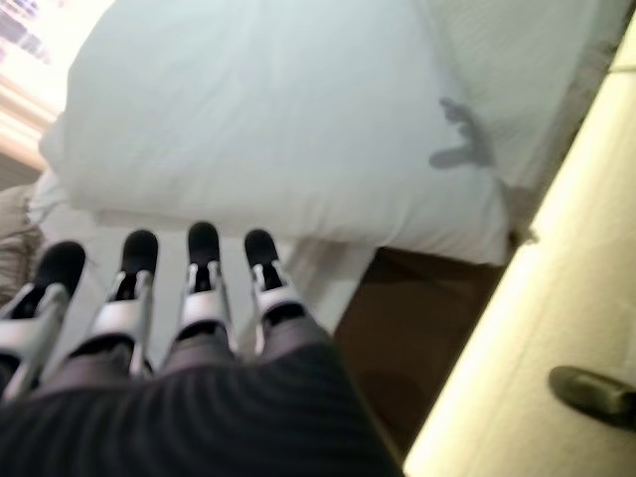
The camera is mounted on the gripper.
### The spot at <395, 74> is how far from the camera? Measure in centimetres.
32.5 centimetres.

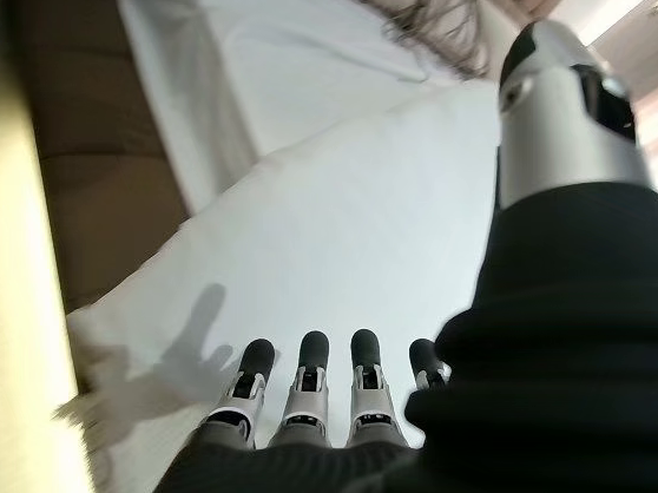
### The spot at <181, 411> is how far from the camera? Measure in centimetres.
31.4 centimetres.

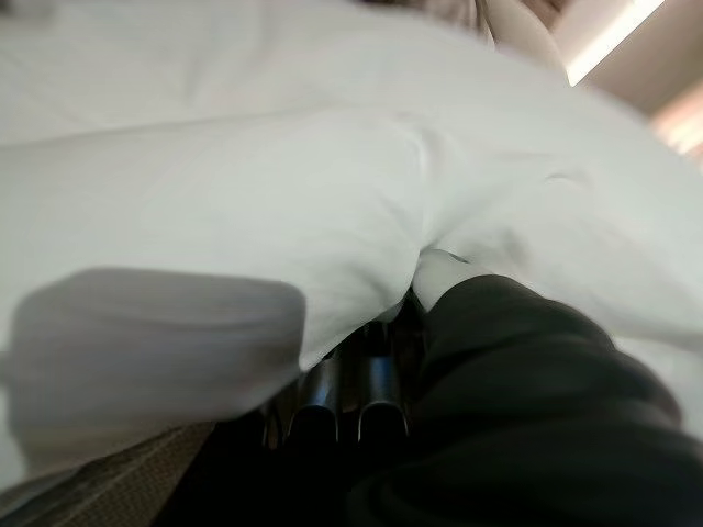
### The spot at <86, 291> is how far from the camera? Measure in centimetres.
9.2 centimetres.

